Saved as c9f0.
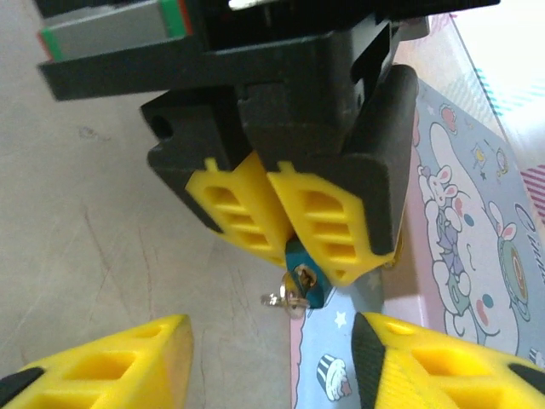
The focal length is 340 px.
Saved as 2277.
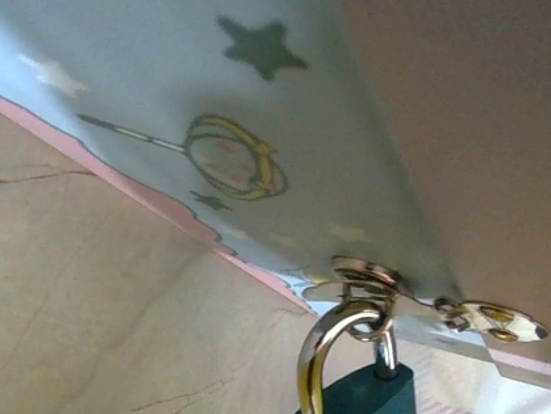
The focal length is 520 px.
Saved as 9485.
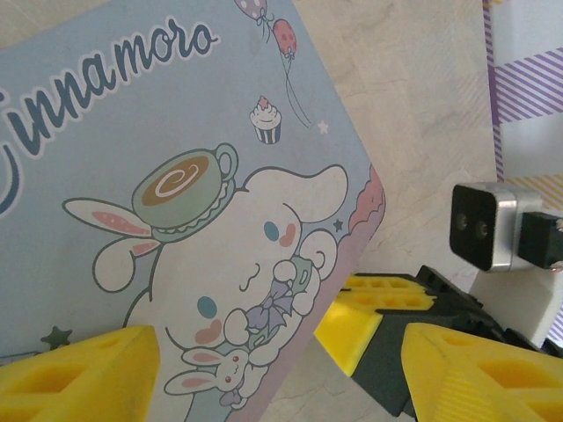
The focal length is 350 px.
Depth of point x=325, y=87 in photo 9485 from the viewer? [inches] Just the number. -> 5.6
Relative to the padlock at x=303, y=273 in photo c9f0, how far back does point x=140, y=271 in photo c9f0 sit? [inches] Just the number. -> 1.0
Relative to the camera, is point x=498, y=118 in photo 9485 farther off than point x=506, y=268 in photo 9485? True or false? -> True.
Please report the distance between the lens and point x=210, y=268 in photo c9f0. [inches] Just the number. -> 6.0
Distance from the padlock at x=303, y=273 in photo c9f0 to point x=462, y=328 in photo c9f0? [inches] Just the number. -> 2.5
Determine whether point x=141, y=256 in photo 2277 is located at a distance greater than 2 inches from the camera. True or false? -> True.
